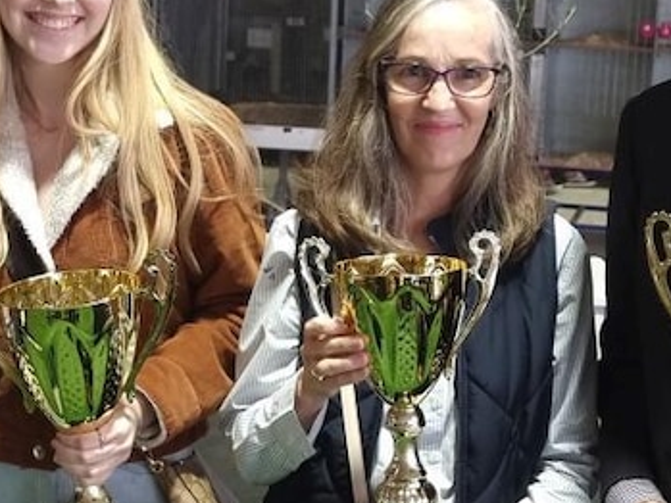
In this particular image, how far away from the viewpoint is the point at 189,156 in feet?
5.61

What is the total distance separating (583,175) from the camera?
6.27 m

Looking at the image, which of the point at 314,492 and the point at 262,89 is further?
the point at 262,89

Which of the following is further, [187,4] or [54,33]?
[187,4]

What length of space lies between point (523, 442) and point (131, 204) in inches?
22.9

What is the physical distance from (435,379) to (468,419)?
0.39ft

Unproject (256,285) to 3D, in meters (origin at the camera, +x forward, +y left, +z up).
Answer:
(1.65, 0.10, -0.04)

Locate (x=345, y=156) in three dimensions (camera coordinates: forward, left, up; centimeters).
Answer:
(167, -1, 13)

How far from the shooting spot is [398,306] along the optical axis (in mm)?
1412

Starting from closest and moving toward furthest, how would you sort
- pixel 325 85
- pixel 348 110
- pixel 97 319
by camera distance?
pixel 97 319 → pixel 348 110 → pixel 325 85

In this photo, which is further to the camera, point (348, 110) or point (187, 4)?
point (187, 4)

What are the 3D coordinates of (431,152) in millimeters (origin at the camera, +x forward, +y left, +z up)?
(1596, -121, 125)

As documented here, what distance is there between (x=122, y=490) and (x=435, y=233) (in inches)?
21.0

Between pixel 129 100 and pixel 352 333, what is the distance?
48 centimetres

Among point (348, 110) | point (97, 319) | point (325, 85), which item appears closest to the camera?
point (97, 319)

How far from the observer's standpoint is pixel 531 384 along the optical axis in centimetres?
159

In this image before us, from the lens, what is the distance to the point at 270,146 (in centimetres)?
602

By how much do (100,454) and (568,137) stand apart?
215 inches

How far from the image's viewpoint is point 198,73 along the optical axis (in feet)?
22.4

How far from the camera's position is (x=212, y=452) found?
4251 mm

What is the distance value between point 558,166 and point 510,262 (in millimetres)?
4752

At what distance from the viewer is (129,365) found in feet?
4.95

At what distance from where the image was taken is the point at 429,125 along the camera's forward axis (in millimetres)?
1585
